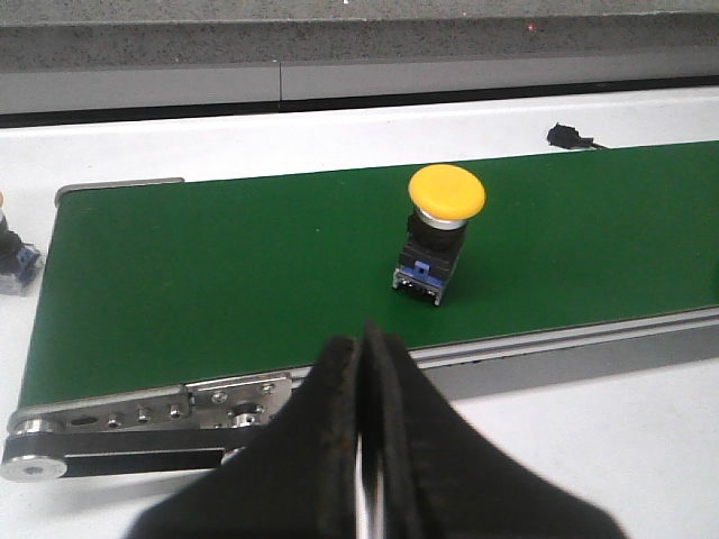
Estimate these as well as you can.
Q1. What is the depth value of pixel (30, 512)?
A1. 29.2 cm

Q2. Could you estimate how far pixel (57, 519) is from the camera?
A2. 29.1 cm

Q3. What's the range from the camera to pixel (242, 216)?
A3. 35.4 cm

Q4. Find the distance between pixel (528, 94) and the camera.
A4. 60.2 cm

